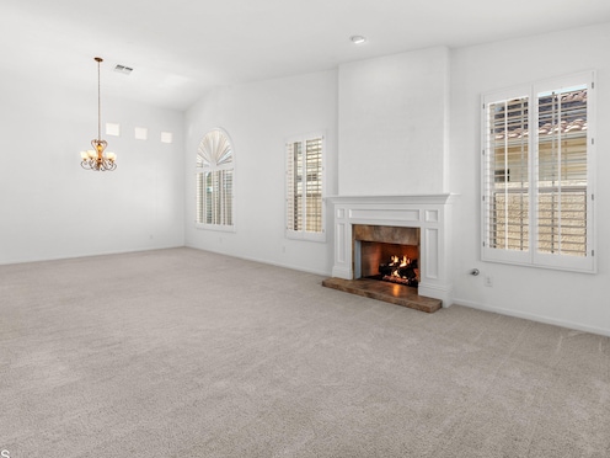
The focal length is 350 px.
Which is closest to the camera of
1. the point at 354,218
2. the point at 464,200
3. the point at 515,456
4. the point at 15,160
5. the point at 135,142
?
the point at 515,456

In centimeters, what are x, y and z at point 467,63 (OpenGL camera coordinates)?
(192, 195, -405)

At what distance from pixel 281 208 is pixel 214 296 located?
2387 mm

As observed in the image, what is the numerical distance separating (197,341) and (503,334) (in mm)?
2828

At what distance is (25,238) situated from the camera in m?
7.23

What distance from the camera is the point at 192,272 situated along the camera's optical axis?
6135 millimetres

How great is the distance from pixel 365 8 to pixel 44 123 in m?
7.05

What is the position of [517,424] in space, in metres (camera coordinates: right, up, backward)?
(1.20, -1.09, -2.00)

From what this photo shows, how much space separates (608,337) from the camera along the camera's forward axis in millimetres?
3274

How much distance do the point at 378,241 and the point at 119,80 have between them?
240 inches

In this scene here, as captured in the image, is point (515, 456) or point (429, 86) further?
point (429, 86)

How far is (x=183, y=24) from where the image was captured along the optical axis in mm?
4172

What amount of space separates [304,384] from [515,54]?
3.95 metres

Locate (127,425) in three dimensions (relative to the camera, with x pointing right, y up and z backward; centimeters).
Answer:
(-98, -108, -203)

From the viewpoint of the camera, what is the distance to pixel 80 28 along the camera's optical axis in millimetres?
4464

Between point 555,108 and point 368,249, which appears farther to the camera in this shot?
point 368,249

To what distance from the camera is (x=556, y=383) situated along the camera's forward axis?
2.44 m

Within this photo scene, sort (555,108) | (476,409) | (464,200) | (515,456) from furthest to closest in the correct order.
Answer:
(464,200)
(555,108)
(476,409)
(515,456)

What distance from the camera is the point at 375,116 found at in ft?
15.5

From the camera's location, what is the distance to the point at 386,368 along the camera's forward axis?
8.74 feet

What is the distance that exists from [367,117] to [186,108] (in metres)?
6.07

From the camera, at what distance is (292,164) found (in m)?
6.30

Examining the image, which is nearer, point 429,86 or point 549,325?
point 549,325
